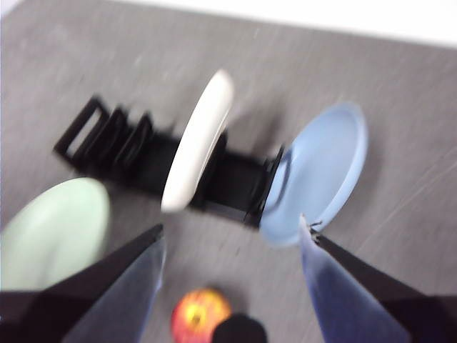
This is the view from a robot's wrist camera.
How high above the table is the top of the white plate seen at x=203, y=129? roughly 19.7 cm
